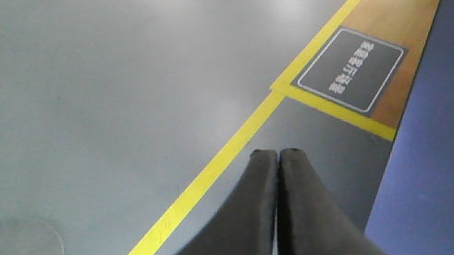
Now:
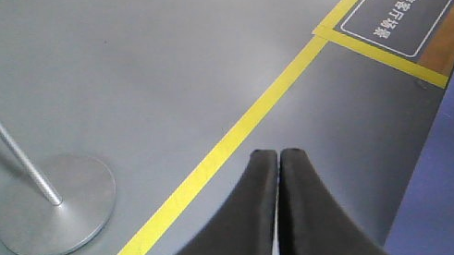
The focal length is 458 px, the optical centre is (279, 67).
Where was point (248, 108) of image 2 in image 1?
[205, 165]
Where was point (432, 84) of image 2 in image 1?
[383, 138]
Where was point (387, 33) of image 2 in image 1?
[342, 88]
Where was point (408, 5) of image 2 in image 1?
[361, 61]
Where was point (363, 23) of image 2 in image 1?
[319, 78]
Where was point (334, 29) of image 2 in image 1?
[291, 83]
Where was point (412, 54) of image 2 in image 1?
[366, 109]
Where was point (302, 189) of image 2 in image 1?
on the gripper
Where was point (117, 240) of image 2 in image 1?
out of view
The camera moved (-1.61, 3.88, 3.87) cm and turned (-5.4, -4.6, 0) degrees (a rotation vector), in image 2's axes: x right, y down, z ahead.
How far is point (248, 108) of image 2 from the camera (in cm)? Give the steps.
In image 1: (205, 165)
Lens distortion: small
With the camera's turn undone = (205, 165) rotated by (5.4, 4.6, 0) degrees = (243, 120)
Parallax in y = 120 - 108 = 12 px
Pixels from centre = 120 - 67 = 53 px
Depth = (focal length · move down - pixels from centre · move ahead) / parallax = (458 · 3.88 - 53 · 3.87) / 12 = (1777.04 - 205.11) / 12 = 1571.93 / 12 = 131.0 cm
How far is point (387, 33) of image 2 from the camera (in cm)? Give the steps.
In image 1: (342, 88)
Lens distortion: small
With the camera's turn undone = (342, 88) rotated by (5.4, 4.6, 0) degrees = (380, 45)
Parallax in y = 45 - 33 = 12 px
Pixels from centre = 45 - 67 = -22 px
Depth = (focal length · move down - pixels from centre · move ahead) / parallax = (458 · 3.88 - (-22) · 3.87) / 12 = (1777.04 - (-85.14)) / 12 = 1862.18 / 12 = 155.2 cm
